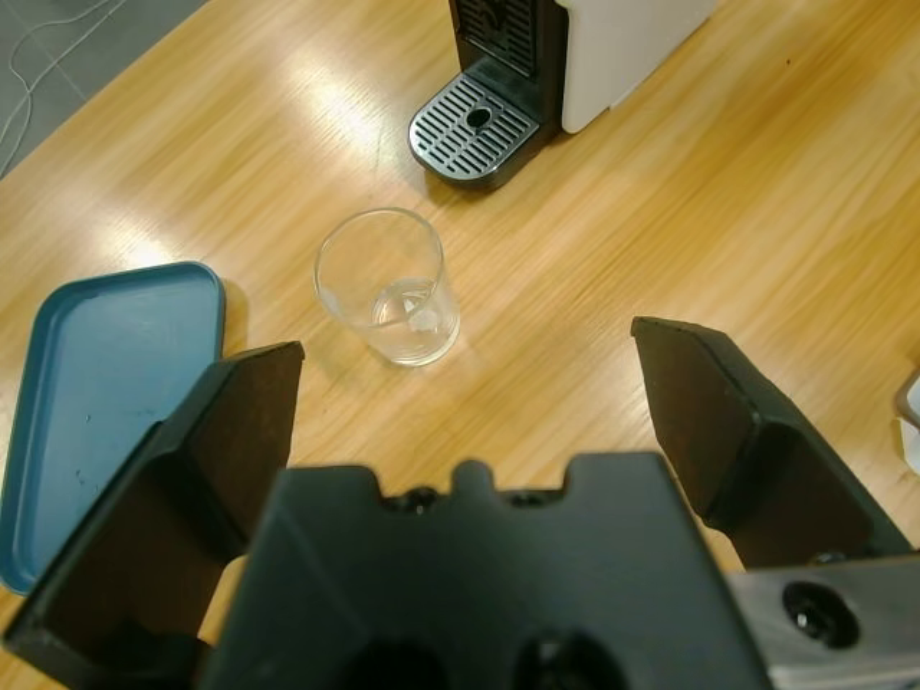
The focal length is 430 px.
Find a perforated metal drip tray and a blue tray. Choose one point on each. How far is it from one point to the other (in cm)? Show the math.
Perforated metal drip tray: at (470, 137), depth ≈ 31.1 cm
Blue tray: at (122, 344), depth ≈ 33.5 cm
Offset in the image plane ≈ 31.3 cm
Depth offset = 33.5 - 31.1 = 2.4 cm
Distance = √(offset in the image plane² + depth offset²) = √(31.3² + 2.4²) = 31.4 cm
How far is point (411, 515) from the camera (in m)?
0.052
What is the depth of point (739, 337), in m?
0.273
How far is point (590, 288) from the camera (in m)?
0.296
